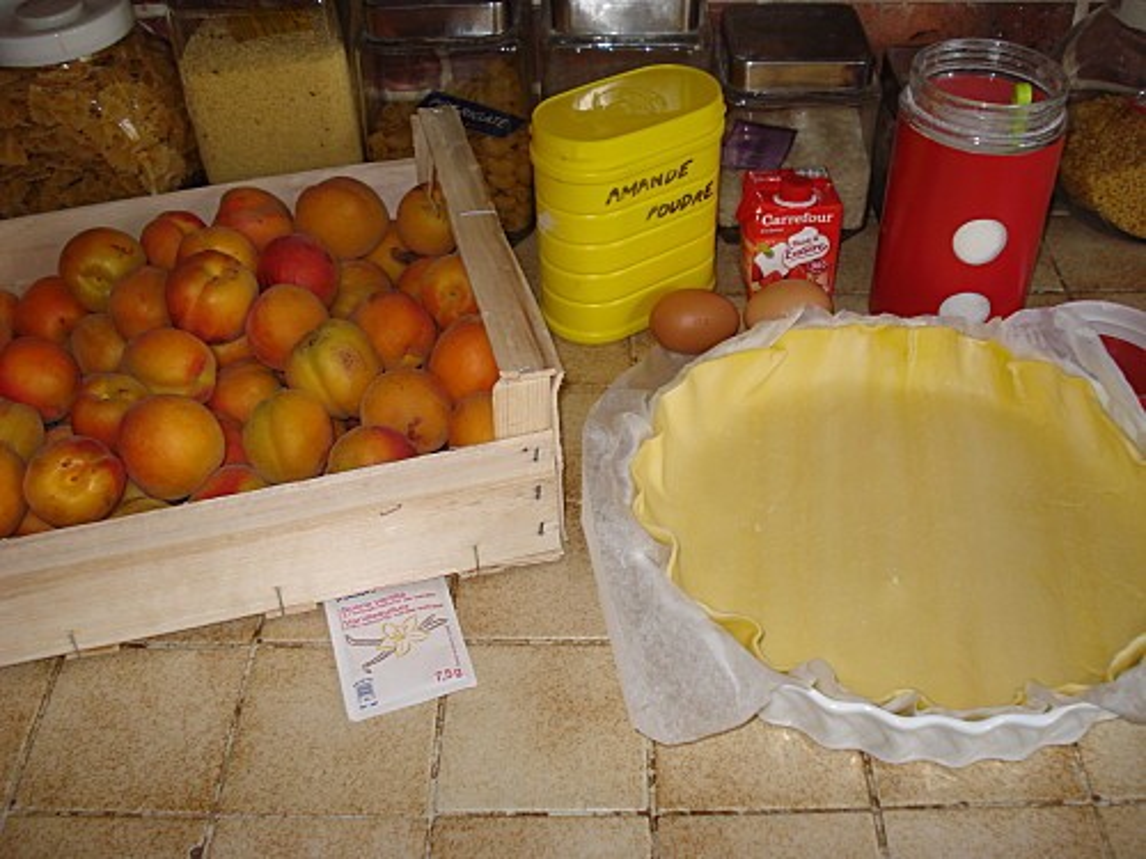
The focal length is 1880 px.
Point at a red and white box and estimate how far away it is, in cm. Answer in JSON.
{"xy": [789, 227], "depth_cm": 111.0}
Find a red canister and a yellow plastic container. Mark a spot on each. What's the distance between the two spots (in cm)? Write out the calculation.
Red canister: pixel (970, 179), depth ≈ 105.8 cm
Yellow plastic container: pixel (626, 195), depth ≈ 108.8 cm
Difference in the image plane ≈ 19.3 cm
Depth difference = 108.8 - 105.8 = 3.0 cm
Straight-line distance = √(difference in the image plane² + depth difference²) = √(19.3² + 3.0²) = 19.5 cm
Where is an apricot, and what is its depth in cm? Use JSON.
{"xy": [170, 445], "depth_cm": 95.4}
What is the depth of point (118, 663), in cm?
96.4
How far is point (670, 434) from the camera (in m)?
1.003
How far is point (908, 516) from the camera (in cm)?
99.3
